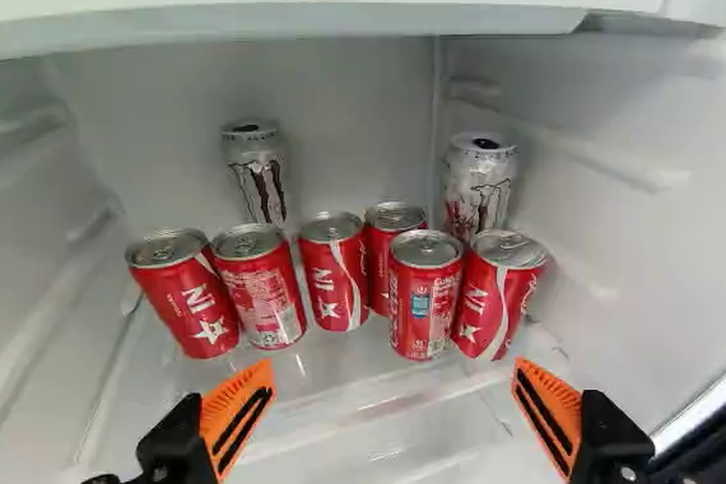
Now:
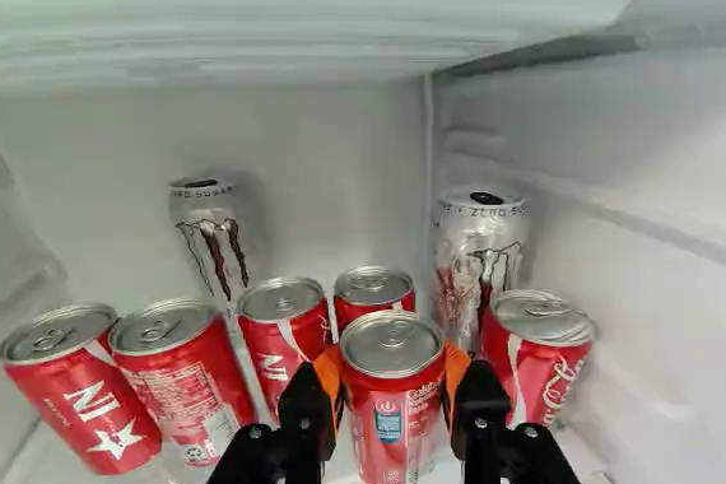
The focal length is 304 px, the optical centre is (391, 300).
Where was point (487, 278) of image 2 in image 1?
[484, 207]
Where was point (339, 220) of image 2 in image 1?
[356, 163]
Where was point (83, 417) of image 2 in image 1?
[192, 309]
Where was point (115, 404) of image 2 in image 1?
[212, 301]
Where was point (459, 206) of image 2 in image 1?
[465, 150]
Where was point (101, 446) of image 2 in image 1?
[202, 333]
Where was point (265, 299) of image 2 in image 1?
[317, 227]
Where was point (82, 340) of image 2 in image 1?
[189, 253]
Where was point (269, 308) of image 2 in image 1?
[321, 234]
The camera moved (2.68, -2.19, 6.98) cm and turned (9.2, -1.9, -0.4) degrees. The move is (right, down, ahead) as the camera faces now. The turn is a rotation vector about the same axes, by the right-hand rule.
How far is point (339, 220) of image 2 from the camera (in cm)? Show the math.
Same point in image 1: (356, 163)
Lens distortion: small
Corrected for the turn = (356, 163) rotated by (-9.2, 1.9, 0.4) degrees = (369, 218)
Disparity in x = 369 - 339 = 30 px
Pixels from centre = 369 - 391 = -22 px
Depth = (focal length × move right - pixels from centre × move ahead) / disparity = (304 × 2.68 - (-22) × 6.98) / 30 = (814.72 - (-153.56)) / 30 = 968.28 / 30 = 32.3 cm
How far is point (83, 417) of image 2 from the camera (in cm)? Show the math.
Same point in image 1: (192, 309)
Lens distortion: too large to triangulate
Estimated depth ≈ 16.7 cm
